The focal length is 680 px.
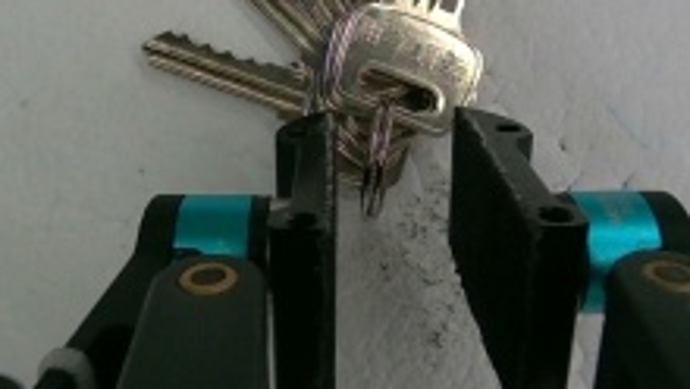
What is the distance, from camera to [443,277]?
0.401 ft

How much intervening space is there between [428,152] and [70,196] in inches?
2.55

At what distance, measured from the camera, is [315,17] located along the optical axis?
4.86 inches

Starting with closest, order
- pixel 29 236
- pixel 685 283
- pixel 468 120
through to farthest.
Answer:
pixel 685 283, pixel 468 120, pixel 29 236

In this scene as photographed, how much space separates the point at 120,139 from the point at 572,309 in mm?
84

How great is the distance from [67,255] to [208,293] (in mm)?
67

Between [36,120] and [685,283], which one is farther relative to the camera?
[36,120]

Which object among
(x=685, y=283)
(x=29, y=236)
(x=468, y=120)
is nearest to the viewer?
(x=685, y=283)

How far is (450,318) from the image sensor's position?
12.2cm

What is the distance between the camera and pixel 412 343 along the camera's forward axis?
0.401 ft

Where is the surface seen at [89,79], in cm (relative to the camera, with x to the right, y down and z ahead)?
(-4.7, -2.1, 12.2)

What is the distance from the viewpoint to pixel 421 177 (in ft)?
0.403

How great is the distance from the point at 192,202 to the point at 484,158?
37 millimetres

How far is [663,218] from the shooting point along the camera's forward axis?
76 mm

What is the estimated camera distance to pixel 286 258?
70 millimetres

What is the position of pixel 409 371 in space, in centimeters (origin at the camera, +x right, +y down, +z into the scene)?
(1.1, 3.1, 12.2)

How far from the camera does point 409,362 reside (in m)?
0.122

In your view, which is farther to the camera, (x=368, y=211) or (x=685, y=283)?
(x=368, y=211)

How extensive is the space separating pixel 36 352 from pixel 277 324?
2.71 inches

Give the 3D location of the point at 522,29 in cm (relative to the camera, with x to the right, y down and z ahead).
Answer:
(3.2, -3.0, 12.4)

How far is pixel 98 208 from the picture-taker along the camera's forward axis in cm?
12.2

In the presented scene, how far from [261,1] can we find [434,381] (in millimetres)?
75
